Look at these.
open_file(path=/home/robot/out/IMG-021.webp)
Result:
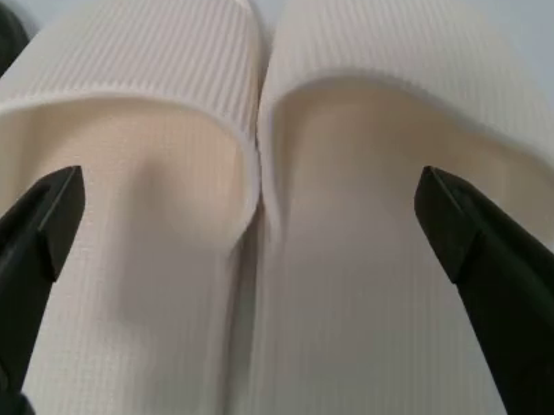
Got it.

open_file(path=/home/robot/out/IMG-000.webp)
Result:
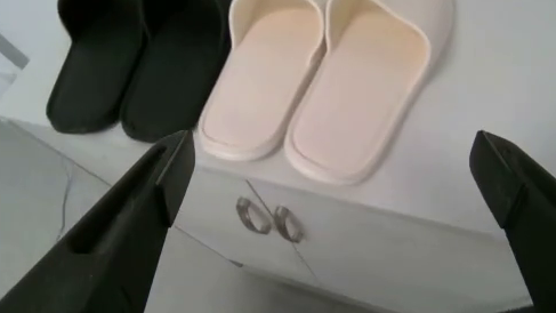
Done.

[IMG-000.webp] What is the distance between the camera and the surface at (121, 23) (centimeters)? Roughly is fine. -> Around 47 centimetres.
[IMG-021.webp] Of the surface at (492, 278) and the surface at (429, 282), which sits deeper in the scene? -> I'd go with the surface at (429, 282).
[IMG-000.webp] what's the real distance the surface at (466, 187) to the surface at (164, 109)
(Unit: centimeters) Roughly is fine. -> About 30 centimetres.
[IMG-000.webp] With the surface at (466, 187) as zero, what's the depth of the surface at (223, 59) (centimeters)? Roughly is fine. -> The surface at (223, 59) sits 14 centimetres further back.
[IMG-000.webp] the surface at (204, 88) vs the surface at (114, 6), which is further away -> The more distant is the surface at (114, 6).
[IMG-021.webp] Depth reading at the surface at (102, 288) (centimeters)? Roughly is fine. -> Estimated at 16 centimetres.
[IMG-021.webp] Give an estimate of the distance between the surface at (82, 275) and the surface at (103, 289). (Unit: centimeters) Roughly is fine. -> That's roughly 1 centimetre.
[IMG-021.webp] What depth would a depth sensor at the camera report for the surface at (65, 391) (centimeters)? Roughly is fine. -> 14 centimetres from the camera.
